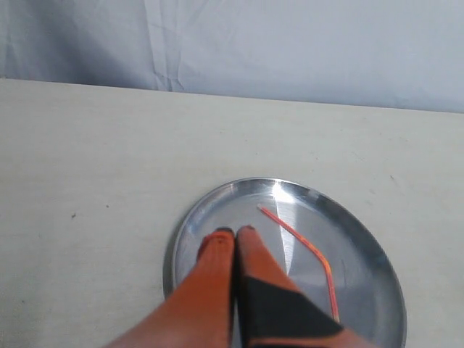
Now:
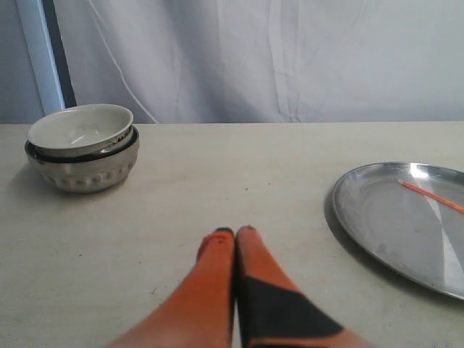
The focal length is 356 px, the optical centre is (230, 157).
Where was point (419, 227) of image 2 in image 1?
hidden
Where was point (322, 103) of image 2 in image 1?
[207, 67]
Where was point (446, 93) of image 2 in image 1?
[341, 72]
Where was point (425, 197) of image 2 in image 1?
[280, 229]
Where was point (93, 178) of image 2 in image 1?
out of view
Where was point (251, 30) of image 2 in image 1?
out of view
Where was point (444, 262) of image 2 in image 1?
hidden
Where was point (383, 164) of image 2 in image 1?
[249, 180]
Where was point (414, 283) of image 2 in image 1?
out of view
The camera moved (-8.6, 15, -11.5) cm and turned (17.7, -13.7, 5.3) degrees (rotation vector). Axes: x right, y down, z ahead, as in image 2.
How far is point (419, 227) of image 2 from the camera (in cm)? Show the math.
Match in image 1: hidden, so can't triangulate
Estimated depth ≈ 42.6 cm
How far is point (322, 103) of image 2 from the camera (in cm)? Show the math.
Match in image 1: (207, 67)
Lens distortion: small
Corrected for the turn = (207, 67) rotated by (-17.7, 13.7, -5.3) degrees = (290, 177)
Parallax in y = 177 − 103 = 74 px
Pixels from centre = 177 − 157 = 20 px
Depth = (focal length × move down − pixels from centre × move ahead) ÷ parallax = (356 × 15 − 20 × (-11.5)) ÷ 74 = (5340 − (-230)) ÷ 74 = 5570 ÷ 74 = 75.3 cm
